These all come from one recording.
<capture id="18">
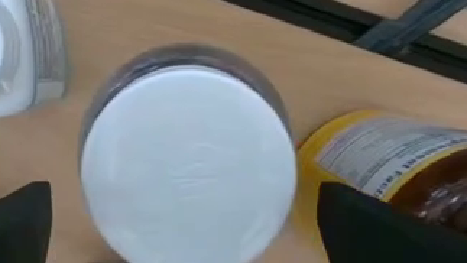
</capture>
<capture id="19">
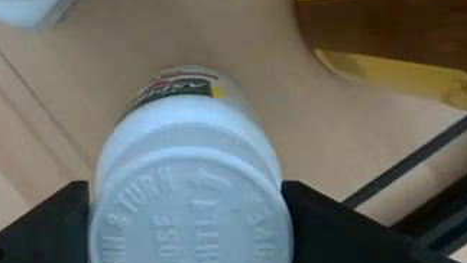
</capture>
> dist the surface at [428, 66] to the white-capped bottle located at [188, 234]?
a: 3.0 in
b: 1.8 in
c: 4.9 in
a
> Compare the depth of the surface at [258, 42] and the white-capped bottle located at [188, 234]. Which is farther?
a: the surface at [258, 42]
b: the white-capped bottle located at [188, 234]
a
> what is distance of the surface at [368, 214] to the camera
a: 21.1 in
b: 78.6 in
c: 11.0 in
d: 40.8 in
c
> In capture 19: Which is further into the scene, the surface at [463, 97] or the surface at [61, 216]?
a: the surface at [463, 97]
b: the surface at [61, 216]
a
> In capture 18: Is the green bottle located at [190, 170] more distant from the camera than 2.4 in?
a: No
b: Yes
b
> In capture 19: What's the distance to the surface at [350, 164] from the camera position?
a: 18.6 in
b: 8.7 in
b
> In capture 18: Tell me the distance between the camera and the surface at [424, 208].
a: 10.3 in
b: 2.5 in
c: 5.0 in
c
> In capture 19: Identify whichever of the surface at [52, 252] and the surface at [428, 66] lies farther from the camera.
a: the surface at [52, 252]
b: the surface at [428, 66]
b
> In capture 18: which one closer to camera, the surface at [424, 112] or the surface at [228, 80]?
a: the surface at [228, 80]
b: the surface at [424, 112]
a
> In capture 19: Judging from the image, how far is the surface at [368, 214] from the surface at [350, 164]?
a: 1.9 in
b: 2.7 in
b
